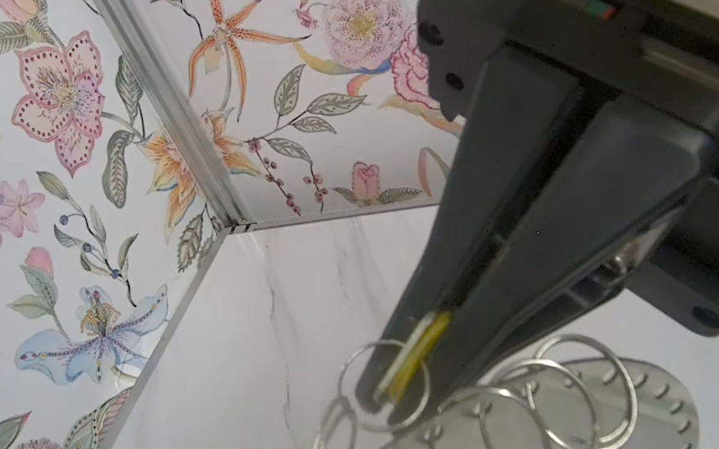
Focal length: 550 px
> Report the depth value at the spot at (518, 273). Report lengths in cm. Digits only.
11.3
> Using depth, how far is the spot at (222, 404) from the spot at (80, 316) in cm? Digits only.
22.5
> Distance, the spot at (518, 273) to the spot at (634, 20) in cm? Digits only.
5.6
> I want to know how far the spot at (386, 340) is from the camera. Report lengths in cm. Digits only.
12.0
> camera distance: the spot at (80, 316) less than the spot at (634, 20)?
no
